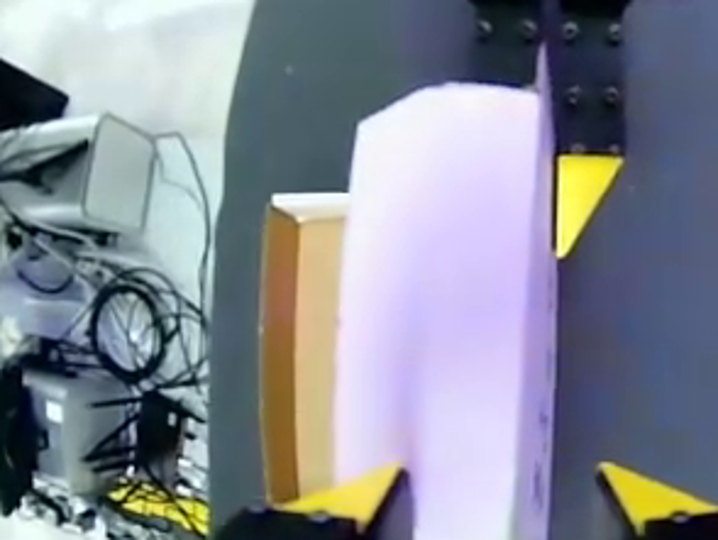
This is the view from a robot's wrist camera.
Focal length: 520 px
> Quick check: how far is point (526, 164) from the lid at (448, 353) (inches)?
2.0
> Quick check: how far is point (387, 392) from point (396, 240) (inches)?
1.6
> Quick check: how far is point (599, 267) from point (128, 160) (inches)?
41.1
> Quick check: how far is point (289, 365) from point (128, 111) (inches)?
49.9
